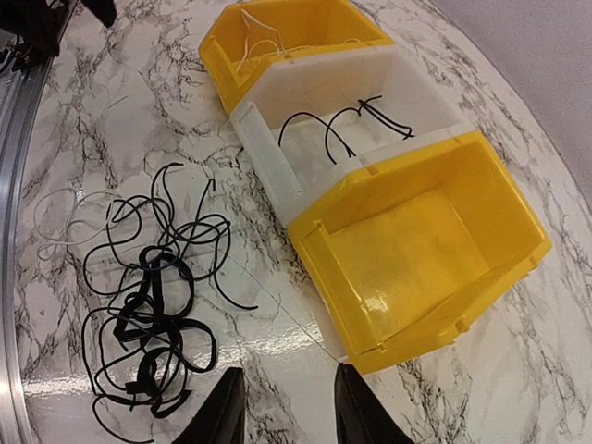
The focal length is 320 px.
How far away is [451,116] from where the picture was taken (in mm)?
246

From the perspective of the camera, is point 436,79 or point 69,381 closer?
point 69,381

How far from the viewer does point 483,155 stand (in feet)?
0.750

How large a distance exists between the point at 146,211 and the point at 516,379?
376 millimetres

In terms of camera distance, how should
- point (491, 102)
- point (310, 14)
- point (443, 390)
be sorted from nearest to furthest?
1. point (443, 390)
2. point (310, 14)
3. point (491, 102)

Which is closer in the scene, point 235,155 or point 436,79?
point 235,155

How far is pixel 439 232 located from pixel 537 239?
3.72 inches

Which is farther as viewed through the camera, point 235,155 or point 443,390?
point 235,155

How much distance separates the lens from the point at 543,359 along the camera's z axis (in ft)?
0.752

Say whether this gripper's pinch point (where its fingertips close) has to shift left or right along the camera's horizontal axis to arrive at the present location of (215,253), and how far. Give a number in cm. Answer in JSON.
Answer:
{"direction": "left", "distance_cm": 5.6}

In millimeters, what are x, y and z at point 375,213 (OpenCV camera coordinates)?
(75, -6, 271)

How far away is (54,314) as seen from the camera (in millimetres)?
212

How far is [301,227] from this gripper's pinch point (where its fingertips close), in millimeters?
139

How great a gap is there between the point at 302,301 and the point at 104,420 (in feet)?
0.609

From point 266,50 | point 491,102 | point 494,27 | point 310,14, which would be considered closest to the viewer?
point 310,14

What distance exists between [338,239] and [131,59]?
0.346 meters

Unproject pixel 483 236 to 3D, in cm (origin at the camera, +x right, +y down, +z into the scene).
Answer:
(18.1, 1.6, 25.9)

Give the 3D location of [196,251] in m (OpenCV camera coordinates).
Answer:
(-0.074, 0.025, 0.250)

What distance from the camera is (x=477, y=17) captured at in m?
0.444

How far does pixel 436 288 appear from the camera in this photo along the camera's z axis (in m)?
0.251

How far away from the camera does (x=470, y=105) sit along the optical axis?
368mm

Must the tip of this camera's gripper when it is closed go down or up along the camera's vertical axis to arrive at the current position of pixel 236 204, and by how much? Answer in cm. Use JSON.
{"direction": "up", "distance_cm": 6.4}

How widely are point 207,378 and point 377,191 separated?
18.5 cm

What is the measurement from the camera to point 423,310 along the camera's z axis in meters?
0.242

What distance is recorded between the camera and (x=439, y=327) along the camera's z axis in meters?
0.169

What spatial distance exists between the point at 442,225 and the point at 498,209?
58mm

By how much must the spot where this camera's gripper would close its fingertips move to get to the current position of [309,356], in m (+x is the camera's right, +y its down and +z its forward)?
(0.015, 0.050, 0.130)
